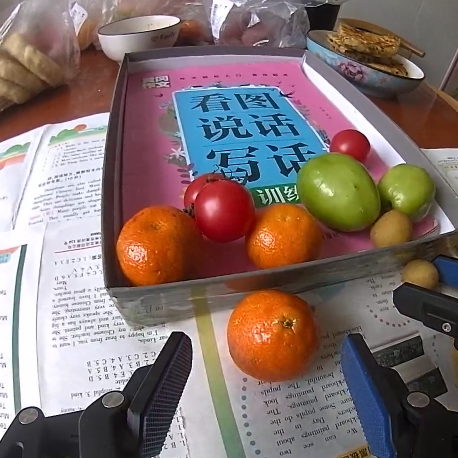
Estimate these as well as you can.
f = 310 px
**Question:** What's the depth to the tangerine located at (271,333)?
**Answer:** 11.8 centimetres

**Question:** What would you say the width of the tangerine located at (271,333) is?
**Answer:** 3.9 centimetres

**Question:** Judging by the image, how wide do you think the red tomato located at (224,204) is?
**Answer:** 2.8 centimetres

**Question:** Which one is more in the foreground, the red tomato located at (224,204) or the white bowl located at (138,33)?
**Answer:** The red tomato

